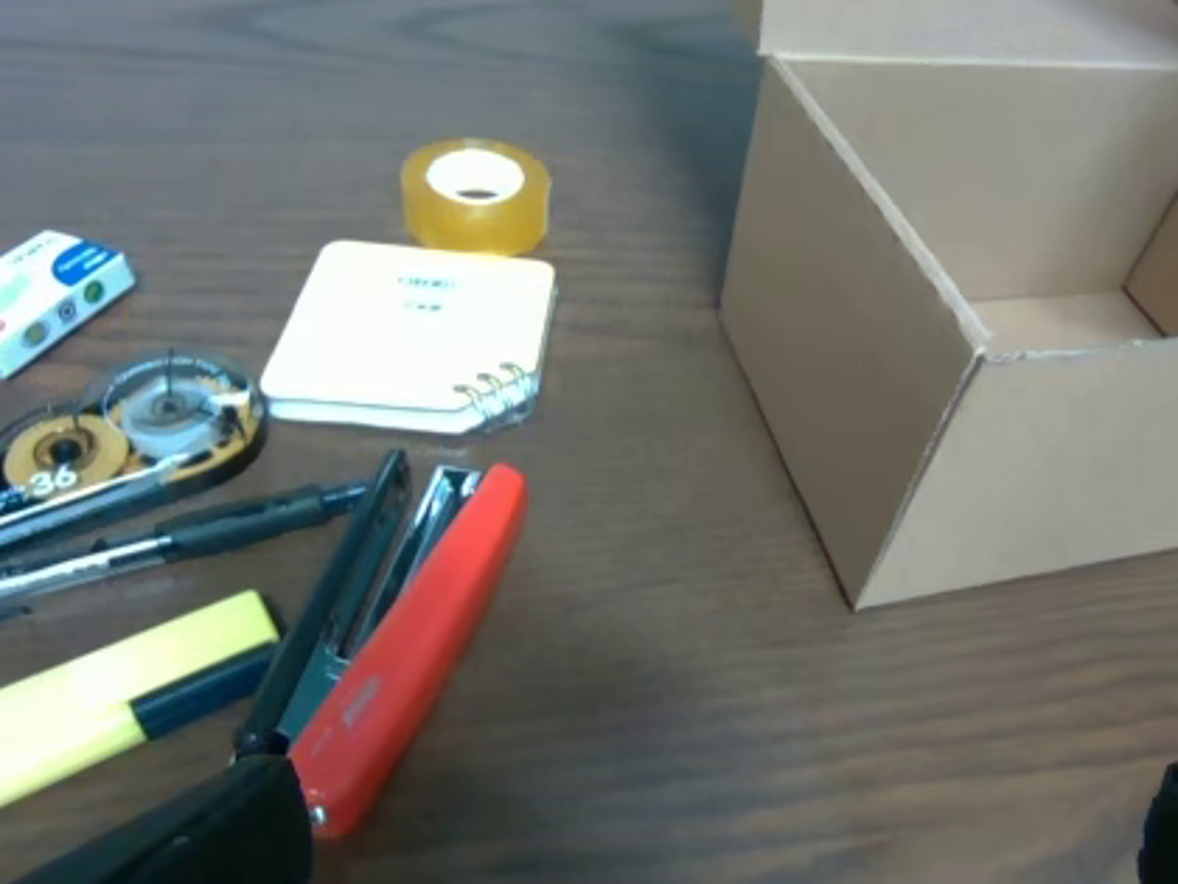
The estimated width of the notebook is 80 millimetres.
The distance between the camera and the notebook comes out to 288 millimetres.
